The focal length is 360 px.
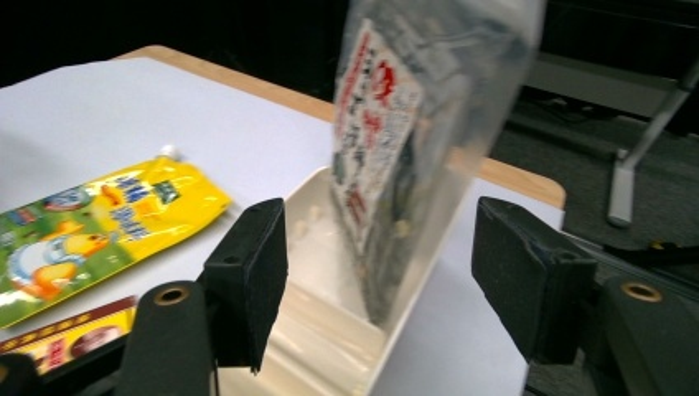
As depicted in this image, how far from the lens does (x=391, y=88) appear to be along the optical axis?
0.630ft

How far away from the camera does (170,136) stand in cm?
47.1

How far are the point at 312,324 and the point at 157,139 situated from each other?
339 millimetres

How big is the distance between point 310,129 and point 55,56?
1132 millimetres

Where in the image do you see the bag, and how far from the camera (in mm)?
[396,165], 188 mm

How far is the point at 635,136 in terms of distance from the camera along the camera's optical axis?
1761 millimetres

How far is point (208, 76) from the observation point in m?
0.63

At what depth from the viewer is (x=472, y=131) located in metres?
0.14

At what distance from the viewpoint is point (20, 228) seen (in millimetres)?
321

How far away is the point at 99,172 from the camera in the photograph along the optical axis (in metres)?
0.41

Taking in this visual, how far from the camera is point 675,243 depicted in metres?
1.24

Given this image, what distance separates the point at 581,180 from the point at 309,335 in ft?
5.23

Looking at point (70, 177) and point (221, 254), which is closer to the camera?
point (221, 254)

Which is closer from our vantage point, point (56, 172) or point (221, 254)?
point (221, 254)

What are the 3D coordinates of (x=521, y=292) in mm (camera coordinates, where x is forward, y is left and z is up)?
(76, -37, -20)

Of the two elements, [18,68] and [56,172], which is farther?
[18,68]

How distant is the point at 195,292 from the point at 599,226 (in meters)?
1.56

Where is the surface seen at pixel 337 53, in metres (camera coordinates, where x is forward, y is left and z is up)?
(1.678, 0.055, 0.678)
